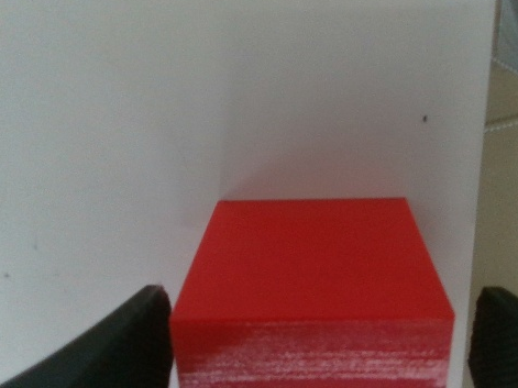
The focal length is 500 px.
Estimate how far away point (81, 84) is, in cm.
12.8
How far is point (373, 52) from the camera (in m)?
0.120
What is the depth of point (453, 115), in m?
0.124
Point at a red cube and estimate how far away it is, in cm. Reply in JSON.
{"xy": [312, 307], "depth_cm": 8.9}
